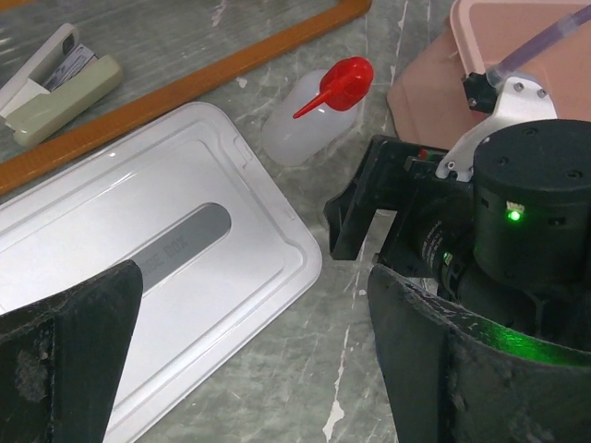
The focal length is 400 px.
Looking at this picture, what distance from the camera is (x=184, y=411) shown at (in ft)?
1.118

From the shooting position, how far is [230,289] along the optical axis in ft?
1.189

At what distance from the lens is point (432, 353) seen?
0.300 feet

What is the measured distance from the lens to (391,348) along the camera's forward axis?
120 mm

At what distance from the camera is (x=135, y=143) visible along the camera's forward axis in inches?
13.78

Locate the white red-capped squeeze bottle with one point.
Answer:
[313,111]

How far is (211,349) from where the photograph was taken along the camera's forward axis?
348 millimetres

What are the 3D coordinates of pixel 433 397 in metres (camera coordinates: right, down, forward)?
(0.031, 0.039, 0.090)

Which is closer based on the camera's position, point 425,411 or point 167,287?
point 425,411

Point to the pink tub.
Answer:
(544, 55)

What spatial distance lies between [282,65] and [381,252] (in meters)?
0.257

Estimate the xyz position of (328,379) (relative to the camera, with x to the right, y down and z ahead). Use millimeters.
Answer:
(32, 159, 401)

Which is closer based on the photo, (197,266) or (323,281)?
(197,266)

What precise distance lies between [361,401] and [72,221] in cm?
32.7

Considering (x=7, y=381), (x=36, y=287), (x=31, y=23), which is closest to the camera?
(x=7, y=381)

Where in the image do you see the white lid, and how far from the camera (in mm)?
(119, 249), 327 mm

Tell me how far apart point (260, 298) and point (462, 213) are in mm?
196

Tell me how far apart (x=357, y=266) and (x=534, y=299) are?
25.3 centimetres

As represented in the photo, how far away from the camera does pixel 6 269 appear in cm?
29.2

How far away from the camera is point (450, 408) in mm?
83
